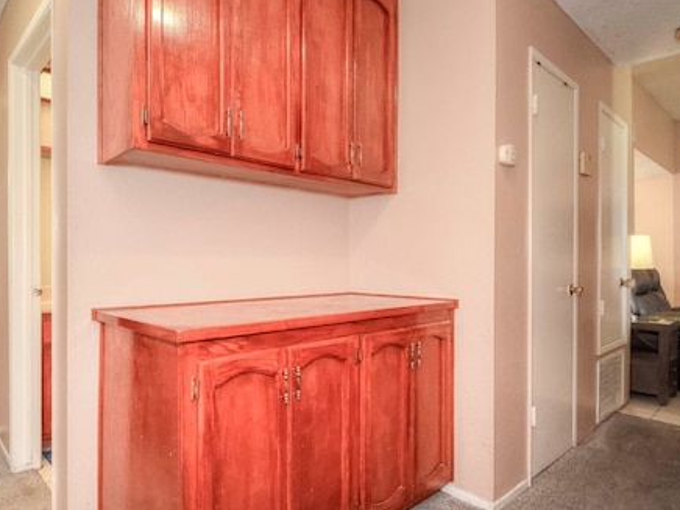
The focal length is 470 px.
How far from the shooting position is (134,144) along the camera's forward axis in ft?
4.48

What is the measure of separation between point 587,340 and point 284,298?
193 centimetres

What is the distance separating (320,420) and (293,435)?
13cm

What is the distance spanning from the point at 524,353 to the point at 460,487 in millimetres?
684

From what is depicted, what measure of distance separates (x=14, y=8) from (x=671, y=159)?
24.8 feet

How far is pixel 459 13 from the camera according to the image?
220cm

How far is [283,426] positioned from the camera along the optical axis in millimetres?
1410

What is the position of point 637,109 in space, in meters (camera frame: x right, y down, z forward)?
(2.89, -1.43, 5.14)

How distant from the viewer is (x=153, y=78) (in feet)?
4.56

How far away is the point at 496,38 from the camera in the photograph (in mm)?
2098

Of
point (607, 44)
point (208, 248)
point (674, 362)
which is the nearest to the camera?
point (208, 248)

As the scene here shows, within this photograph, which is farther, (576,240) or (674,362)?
(674,362)

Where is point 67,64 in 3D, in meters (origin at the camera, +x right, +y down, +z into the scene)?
(-0.93, -0.65, 1.50)

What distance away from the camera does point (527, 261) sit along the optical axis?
2.34 m

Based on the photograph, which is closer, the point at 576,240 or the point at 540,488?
the point at 540,488

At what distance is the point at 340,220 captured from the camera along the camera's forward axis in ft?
8.35

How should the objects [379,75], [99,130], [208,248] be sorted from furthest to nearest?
1. [379,75]
2. [208,248]
3. [99,130]

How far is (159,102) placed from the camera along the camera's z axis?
141cm

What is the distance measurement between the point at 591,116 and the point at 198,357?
9.42ft

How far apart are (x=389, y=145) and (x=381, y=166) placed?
13 cm

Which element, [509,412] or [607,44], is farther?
[607,44]

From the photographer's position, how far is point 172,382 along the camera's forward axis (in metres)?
1.19

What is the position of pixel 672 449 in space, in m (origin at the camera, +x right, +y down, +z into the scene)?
(1.82, 1.09, 2.84)
